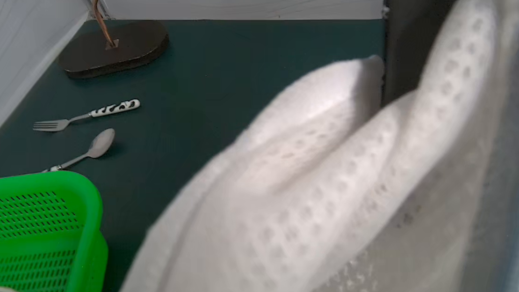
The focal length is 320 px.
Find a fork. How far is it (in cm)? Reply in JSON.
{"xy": [43, 125], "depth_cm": 54.2}
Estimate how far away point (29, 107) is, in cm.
58.2
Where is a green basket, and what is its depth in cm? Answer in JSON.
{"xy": [12, 232], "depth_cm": 40.0}
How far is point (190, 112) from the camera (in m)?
0.509
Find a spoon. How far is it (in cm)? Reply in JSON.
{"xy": [102, 141], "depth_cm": 48.2}
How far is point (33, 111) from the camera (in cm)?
57.3
